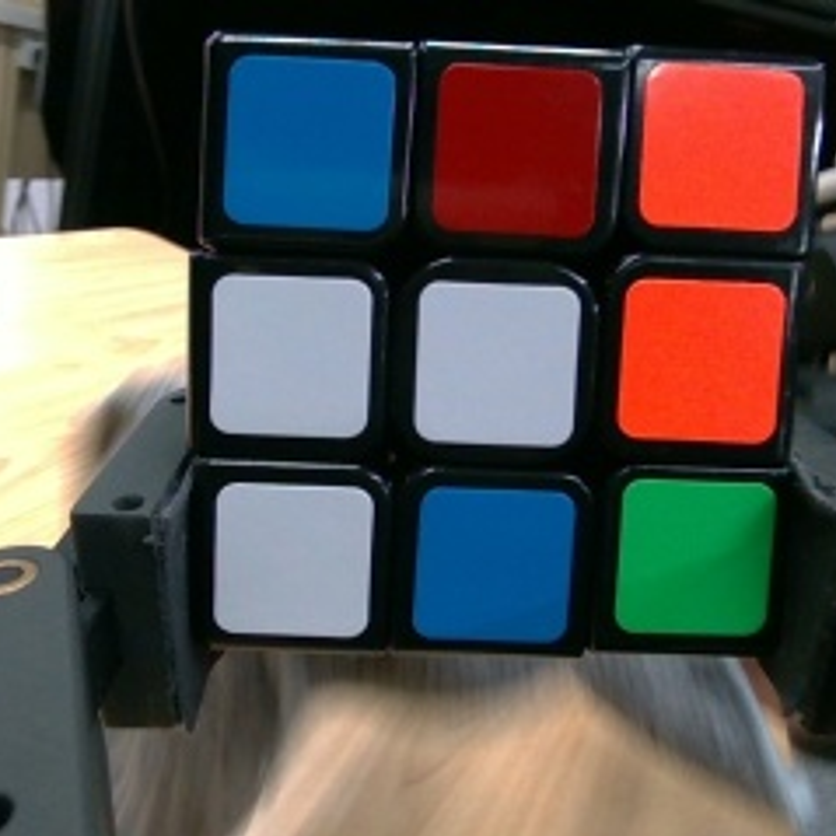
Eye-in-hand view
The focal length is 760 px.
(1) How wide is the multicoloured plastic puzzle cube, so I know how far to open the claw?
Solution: roughly 62mm
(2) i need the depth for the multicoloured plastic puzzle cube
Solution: The depth is 76mm.
